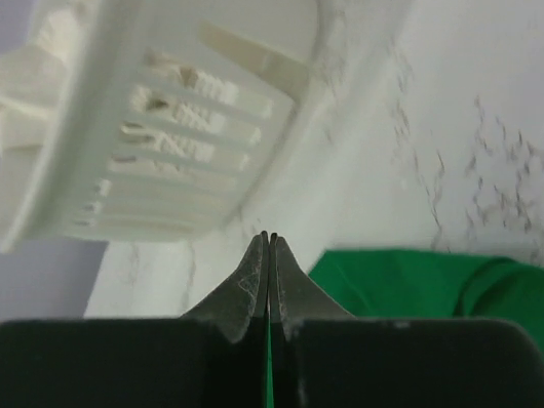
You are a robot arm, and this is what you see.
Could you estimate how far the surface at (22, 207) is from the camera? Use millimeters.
It's 237 millimeters away.
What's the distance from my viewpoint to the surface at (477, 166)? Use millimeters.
The camera is 196 millimeters from the surface at (477, 166).
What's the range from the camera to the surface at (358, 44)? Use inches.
It's 10.8 inches away.
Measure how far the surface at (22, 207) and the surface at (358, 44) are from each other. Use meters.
They're about 0.240 meters apart.
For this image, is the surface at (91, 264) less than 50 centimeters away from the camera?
Nope
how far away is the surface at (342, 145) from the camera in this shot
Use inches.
Depth: 10.6 inches.
